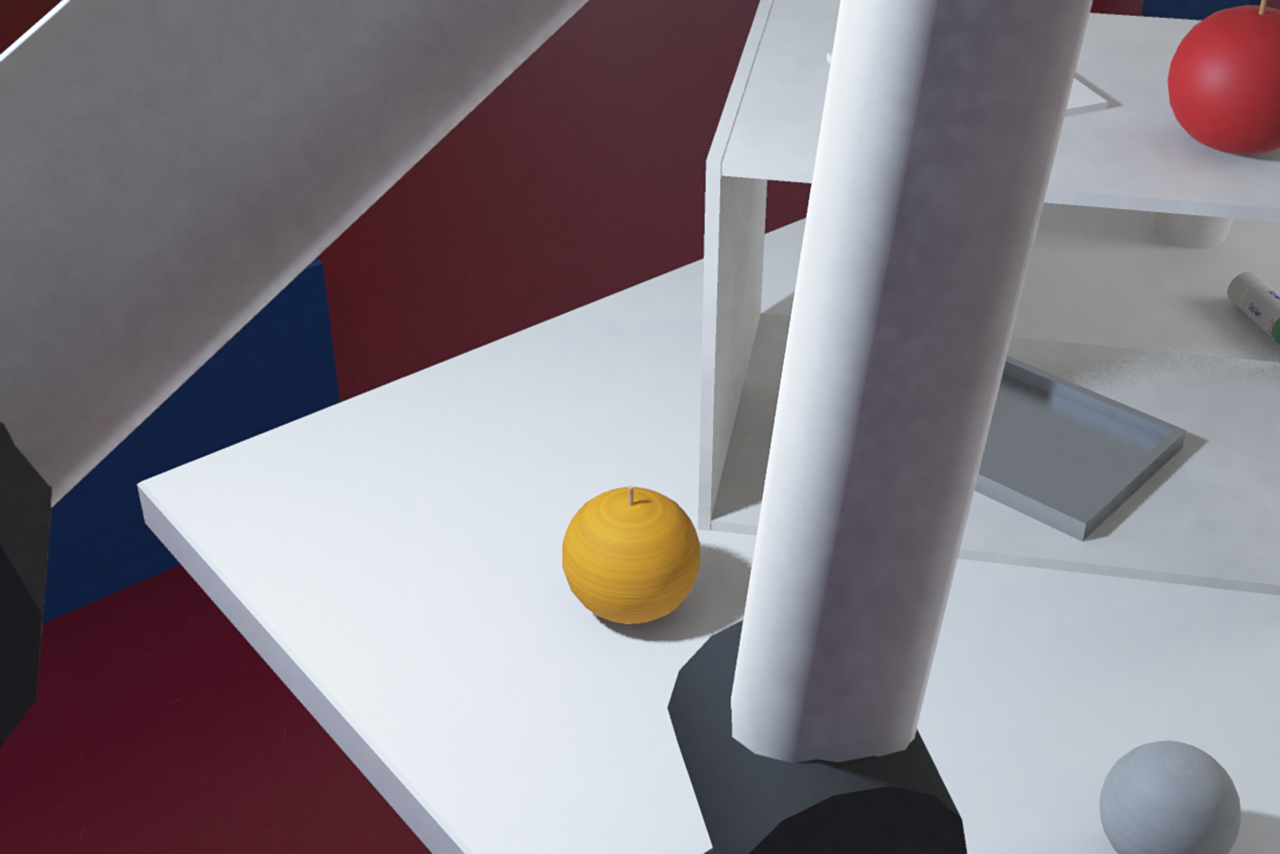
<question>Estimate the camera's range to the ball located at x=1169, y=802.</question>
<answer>66.9 centimetres</answer>
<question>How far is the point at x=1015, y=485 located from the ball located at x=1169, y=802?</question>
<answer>24.4 centimetres</answer>
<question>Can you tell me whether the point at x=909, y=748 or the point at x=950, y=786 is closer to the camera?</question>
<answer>the point at x=909, y=748</answer>
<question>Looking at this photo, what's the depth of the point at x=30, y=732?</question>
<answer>204.6 centimetres</answer>
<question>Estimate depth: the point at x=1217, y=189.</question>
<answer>74.1 centimetres</answer>
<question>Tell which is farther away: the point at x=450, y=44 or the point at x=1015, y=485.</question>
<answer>the point at x=1015, y=485</answer>
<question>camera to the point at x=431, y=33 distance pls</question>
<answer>29.3 centimetres</answer>
